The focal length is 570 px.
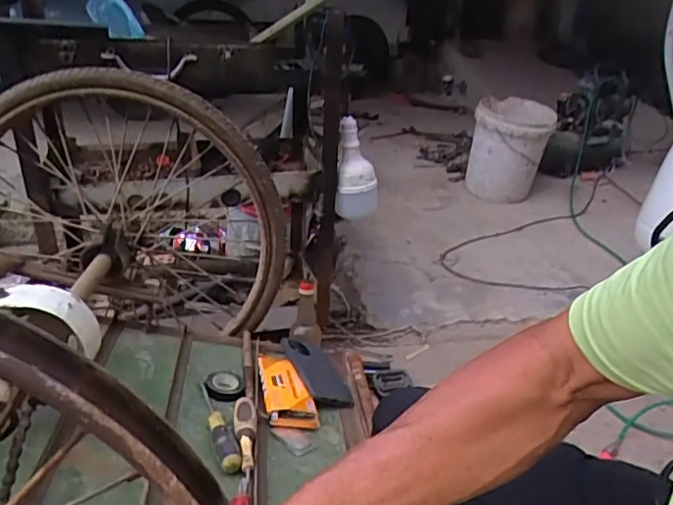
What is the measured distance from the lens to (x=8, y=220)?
2.127m

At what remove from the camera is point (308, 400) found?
882 millimetres

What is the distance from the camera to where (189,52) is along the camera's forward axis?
1200mm

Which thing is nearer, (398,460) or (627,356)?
(627,356)

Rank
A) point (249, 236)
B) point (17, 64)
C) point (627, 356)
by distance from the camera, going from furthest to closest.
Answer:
point (249, 236) → point (17, 64) → point (627, 356)

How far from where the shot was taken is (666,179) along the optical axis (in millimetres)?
1682

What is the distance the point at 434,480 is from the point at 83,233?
810 millimetres

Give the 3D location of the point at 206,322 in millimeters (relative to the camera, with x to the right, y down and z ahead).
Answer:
(-332, 180, 1470)

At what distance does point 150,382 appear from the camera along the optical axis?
0.883 metres

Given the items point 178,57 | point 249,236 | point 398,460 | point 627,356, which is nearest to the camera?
point 627,356

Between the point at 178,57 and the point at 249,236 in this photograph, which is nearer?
the point at 178,57

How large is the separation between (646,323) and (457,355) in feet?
4.411

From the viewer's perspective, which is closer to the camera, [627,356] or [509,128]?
[627,356]

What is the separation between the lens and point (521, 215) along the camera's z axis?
2.633m

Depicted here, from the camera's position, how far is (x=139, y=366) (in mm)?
899

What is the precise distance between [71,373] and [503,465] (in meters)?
0.309

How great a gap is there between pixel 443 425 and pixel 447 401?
2.0 centimetres

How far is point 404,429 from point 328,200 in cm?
111.6

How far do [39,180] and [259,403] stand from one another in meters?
0.689

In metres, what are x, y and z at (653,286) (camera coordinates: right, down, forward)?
(0.193, 0.021, 0.349)

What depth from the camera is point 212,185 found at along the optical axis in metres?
1.312

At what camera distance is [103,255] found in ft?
2.987

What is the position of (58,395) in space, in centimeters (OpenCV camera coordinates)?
(-13.2, 6.8, 27.2)
